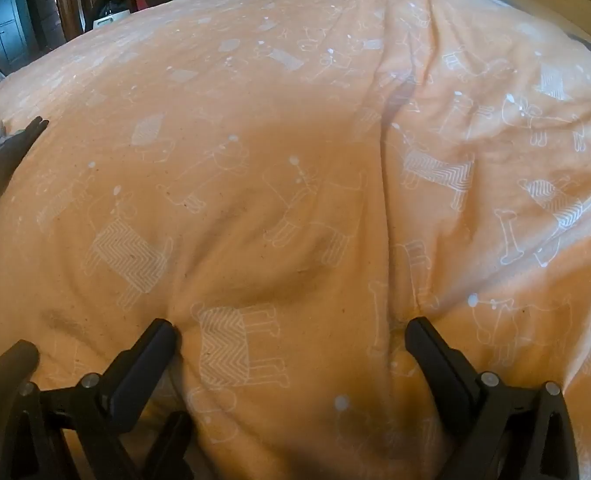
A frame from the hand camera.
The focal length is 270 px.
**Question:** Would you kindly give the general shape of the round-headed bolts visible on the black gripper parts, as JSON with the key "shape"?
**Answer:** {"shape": "round"}

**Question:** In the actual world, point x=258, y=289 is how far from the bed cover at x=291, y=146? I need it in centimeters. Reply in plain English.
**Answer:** Straight-line distance, point x=258, y=289 to the bed cover at x=291, y=146: 7.6 cm.

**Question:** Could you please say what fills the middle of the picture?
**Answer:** It is an orange fabric cover printed with white line drawings of animals.

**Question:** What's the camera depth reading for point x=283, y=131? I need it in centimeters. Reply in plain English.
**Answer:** The range from the camera to point x=283, y=131 is 13.8 cm.

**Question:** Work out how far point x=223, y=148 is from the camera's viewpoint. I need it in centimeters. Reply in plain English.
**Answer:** The range from the camera to point x=223, y=148 is 12.9 cm.

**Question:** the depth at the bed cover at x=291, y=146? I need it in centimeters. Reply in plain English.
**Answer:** The camera sees the bed cover at x=291, y=146 at a depth of 13.1 cm.

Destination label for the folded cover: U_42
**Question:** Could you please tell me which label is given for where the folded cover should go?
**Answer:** U_42

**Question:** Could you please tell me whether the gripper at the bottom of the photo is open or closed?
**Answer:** The gripper is open.

